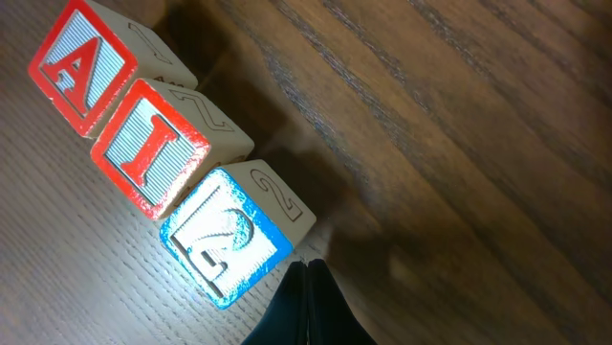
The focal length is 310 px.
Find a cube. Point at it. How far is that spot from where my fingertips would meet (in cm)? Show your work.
Where the fingertips would meet: pixel (302, 285), depth: about 9.5 cm
Cube: pixel (100, 51), depth: about 8.6 cm
Ahead = object depth - fingertip depth = 8.6 - 9.5 = -0.9 cm
Right of the fingertips: about -5.7 cm
Down from the fingertips: about -6.8 cm
Straight-line distance = sqrt(ahead^2 + right^2 + down^2) = sqrt((-0.9)^2 + (-5.7)^2 + (-6.8)^2) = 8.9 cm
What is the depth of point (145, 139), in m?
0.085
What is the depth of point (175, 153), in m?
0.083
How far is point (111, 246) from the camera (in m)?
0.130
